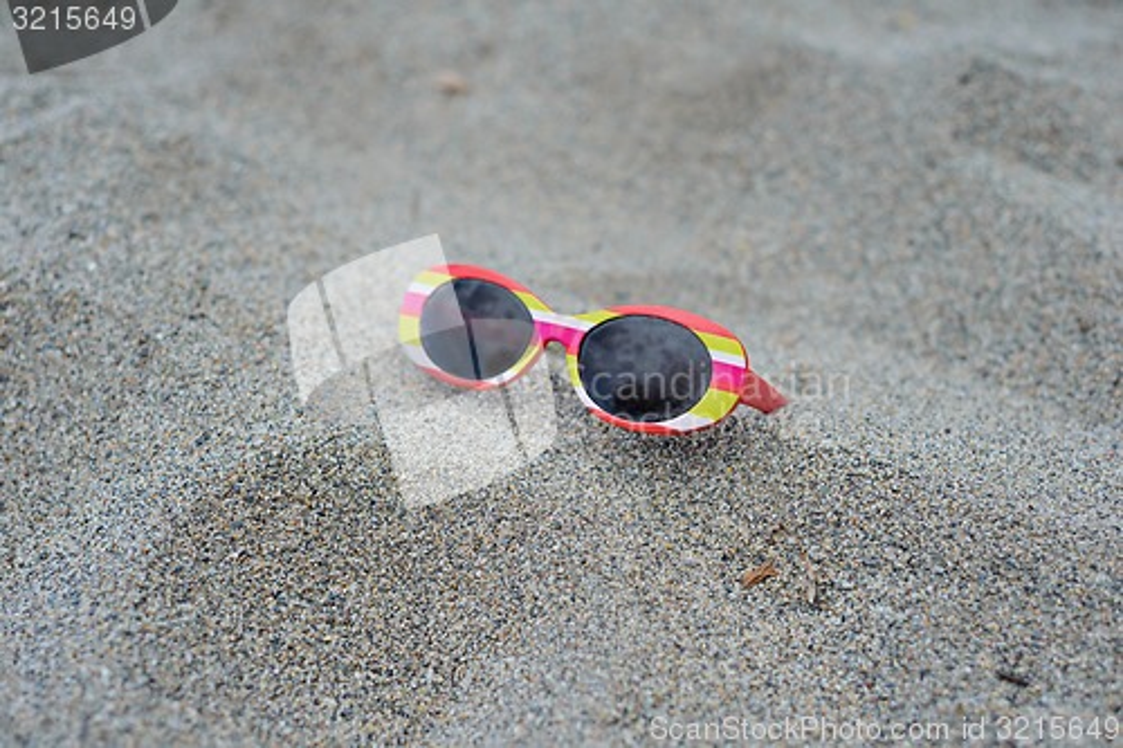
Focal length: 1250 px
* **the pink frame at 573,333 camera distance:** 422 mm.
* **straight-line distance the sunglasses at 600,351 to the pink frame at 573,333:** 11 mm.
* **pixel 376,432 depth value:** 412 mm.
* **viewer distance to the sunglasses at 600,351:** 421 mm.
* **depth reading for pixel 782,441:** 413 mm.
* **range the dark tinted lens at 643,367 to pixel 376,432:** 91 mm.
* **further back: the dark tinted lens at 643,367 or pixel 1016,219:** Pixel 1016,219.
